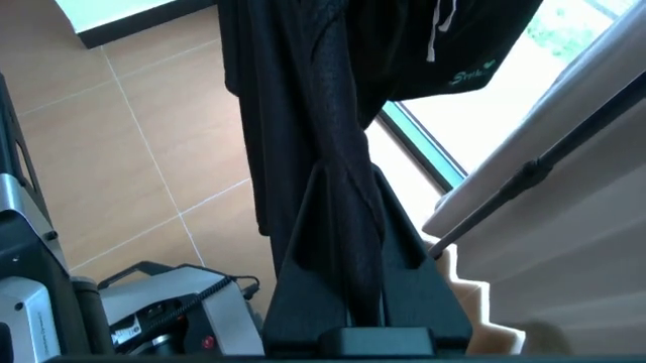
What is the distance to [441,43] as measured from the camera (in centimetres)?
55.5

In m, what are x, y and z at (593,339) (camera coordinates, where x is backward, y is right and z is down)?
(-0.804, 0.674, 0.385)

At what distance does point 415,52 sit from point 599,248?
57.8cm

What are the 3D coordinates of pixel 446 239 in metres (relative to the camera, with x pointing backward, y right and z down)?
(-0.736, 0.281, 0.124)

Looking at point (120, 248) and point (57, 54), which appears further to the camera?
point (57, 54)

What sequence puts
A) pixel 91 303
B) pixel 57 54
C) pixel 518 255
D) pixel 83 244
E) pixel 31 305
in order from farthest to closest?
pixel 57 54 > pixel 83 244 > pixel 518 255 > pixel 91 303 > pixel 31 305

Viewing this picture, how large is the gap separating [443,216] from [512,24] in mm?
659

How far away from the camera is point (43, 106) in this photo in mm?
1466

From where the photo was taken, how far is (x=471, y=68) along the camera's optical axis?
618 millimetres

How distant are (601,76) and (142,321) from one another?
1141 millimetres

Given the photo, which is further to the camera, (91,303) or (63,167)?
(63,167)

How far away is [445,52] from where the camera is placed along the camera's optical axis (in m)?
0.575

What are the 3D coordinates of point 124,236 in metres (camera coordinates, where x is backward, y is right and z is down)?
(-1.221, -0.756, 0.195)

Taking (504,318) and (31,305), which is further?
(504,318)

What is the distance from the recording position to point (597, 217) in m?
0.640

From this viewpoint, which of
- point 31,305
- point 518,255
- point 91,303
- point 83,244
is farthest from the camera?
point 83,244

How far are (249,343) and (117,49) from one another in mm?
1624

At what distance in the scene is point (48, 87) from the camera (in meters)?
1.517

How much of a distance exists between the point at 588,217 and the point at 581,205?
4.4 centimetres

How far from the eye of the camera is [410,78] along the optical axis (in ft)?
2.054

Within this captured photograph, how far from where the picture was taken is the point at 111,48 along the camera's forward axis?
1649mm

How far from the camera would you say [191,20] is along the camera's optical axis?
1.766m

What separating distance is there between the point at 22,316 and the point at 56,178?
51.40 inches
